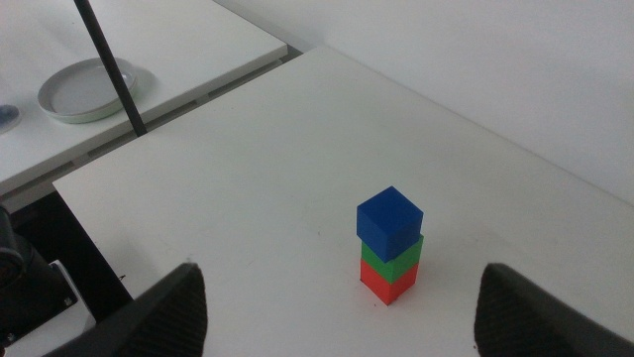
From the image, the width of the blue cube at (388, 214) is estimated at 3 inches.
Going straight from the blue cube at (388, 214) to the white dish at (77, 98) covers 27 inches.
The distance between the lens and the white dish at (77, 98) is 33 inches.
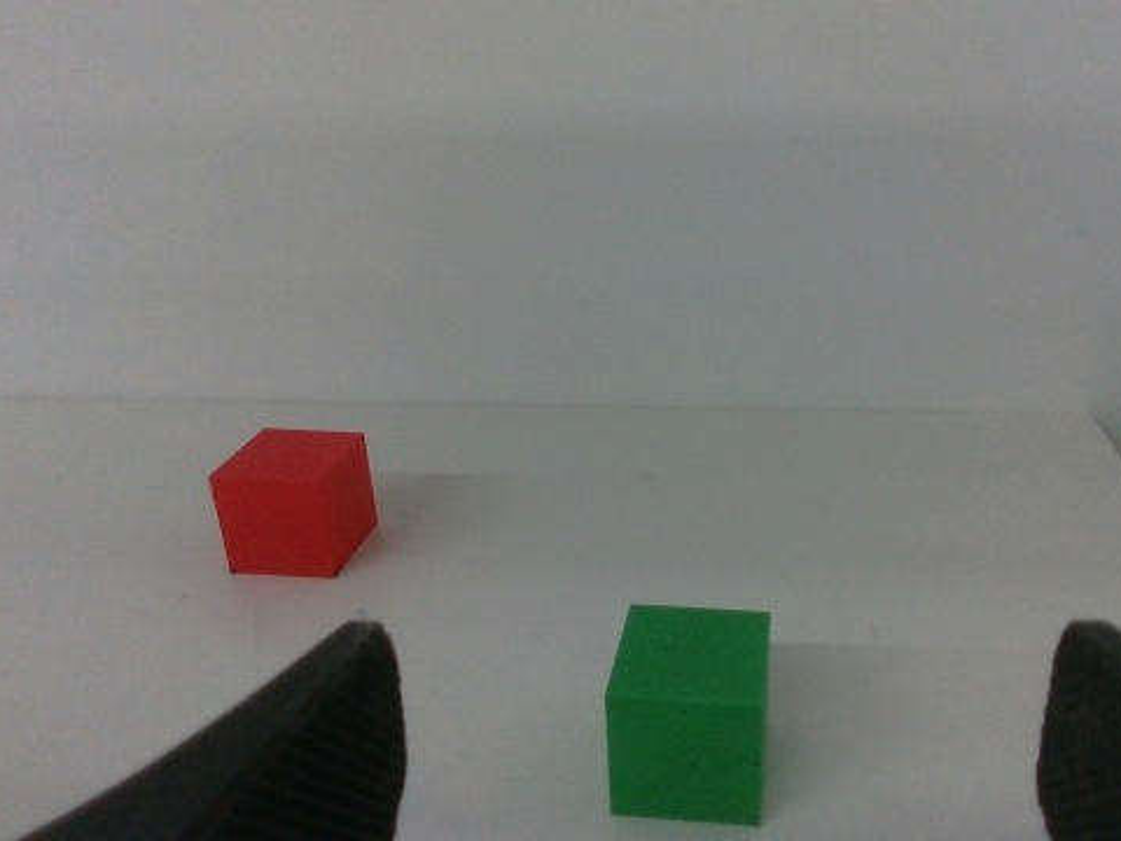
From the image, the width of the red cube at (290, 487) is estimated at 3 inches.
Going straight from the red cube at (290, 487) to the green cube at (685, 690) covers 9 inches.
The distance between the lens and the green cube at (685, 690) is 13 inches.
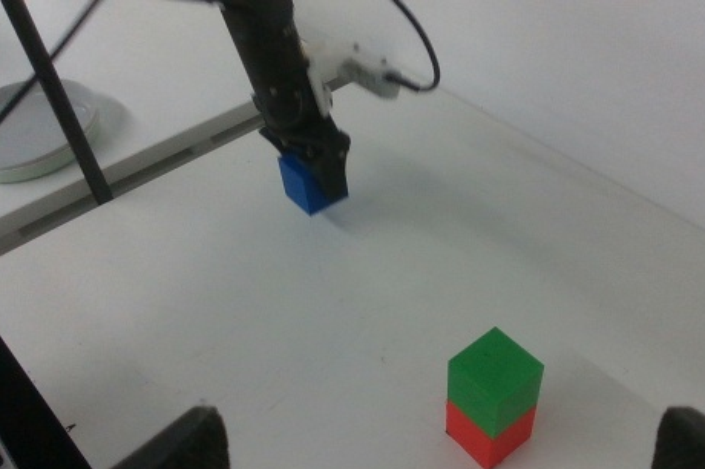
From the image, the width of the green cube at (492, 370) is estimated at 3 inches.
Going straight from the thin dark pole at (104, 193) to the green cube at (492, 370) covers 20 inches.
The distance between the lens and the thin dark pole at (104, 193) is 30 inches.
